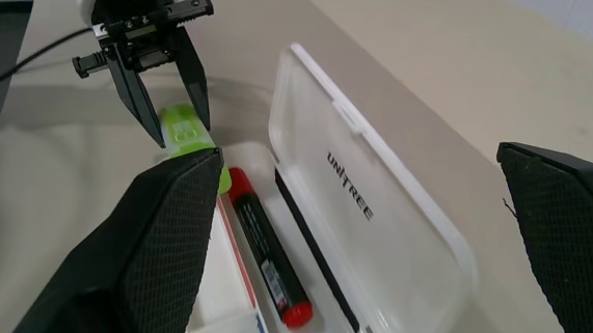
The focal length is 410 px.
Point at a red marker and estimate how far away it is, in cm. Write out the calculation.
Location: (264, 252)
Edges: (254, 253), (278, 241)
Size in the image = sqrt((278 - 254)**2 + (253 - 241)**2) = 27 px
Physical size ~ 1.5 cm
Distance = focal length * physical size / size in the image = 410 * 1.5 / 27 = 22.8 cm
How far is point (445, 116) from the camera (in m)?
0.41
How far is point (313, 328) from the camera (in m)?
0.20
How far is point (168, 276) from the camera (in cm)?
6.9
